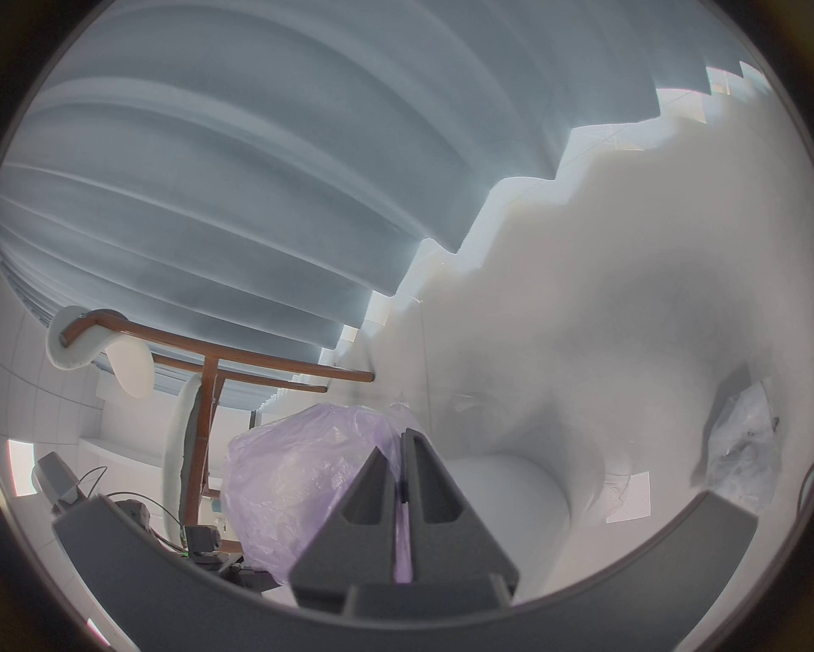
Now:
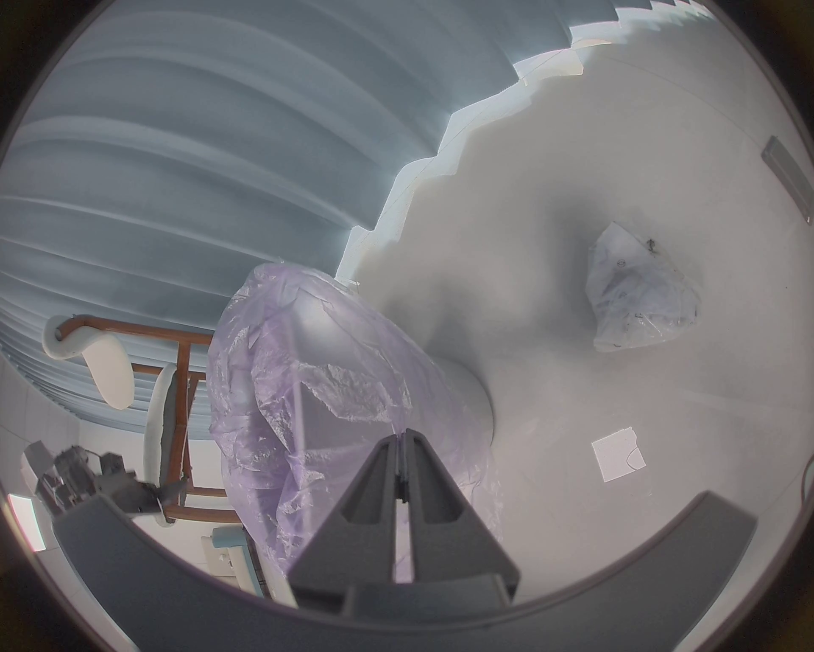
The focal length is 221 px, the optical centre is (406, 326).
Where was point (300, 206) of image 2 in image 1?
[367, 207]
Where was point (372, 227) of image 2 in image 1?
[454, 249]
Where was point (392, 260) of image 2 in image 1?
[477, 302]
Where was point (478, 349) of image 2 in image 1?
[573, 455]
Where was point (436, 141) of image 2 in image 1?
[556, 159]
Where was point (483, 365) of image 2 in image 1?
[572, 473]
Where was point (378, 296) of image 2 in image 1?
[451, 340]
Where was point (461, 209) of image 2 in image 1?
[584, 266]
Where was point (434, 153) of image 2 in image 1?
[552, 175]
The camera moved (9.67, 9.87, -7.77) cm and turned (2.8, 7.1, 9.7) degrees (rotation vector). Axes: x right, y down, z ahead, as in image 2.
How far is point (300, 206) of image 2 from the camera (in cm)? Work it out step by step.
Match in image 1: (367, 207)
Lens distortion: too large to triangulate
Depth ≈ 46.4 cm
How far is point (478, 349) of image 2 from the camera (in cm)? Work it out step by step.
Match in image 1: (573, 455)
Lens distortion: too large to triangulate
Depth ≈ 29.6 cm
